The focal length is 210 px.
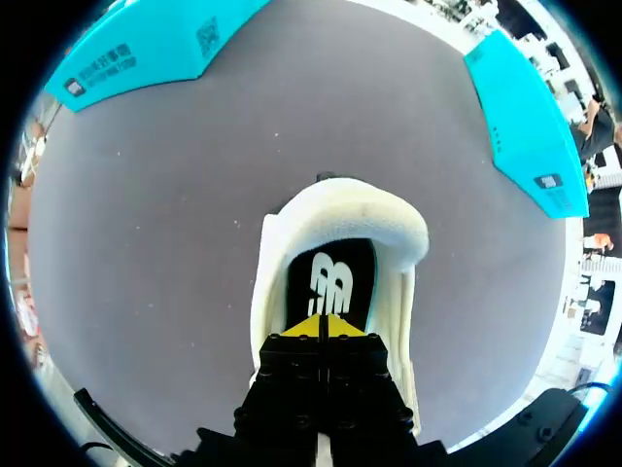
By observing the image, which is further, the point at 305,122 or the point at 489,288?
the point at 489,288

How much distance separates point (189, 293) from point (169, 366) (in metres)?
0.101

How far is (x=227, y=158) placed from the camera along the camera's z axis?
154 millimetres

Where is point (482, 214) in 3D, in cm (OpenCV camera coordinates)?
(20.5, -3.2, 20.7)

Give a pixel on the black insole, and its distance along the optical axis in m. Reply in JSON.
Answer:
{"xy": [330, 277], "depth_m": 0.131}

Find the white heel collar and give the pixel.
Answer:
(343, 215)

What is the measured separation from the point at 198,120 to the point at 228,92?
1.63 inches

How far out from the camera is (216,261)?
153 millimetres

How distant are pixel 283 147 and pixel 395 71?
19.0cm

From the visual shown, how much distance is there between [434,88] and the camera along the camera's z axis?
200mm

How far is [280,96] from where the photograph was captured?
0.162 m

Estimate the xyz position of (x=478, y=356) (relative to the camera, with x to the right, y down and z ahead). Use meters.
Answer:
(0.241, 0.183, 0.212)

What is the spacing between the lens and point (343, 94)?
0.570 ft

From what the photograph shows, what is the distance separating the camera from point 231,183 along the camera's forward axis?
155mm

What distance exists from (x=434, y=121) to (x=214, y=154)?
24.8 centimetres

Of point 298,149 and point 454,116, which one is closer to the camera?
point 298,149

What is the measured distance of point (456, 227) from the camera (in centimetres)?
19.6

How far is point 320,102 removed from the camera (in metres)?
0.169

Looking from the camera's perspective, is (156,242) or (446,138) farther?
(446,138)
